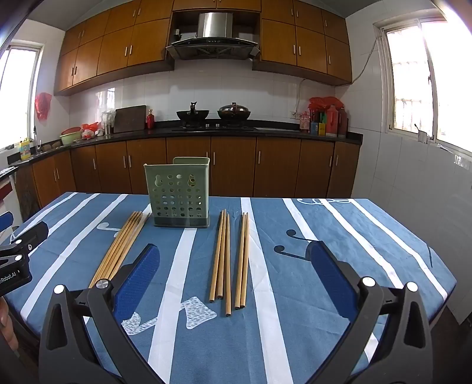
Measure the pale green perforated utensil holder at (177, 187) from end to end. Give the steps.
True span ≈ 15.7 cm
Opposite edges: (176, 157), (176, 226)
Span in the image = 226 − 157 = 69 px
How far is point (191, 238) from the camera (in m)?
0.360
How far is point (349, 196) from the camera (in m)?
1.832
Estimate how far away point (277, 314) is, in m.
0.203
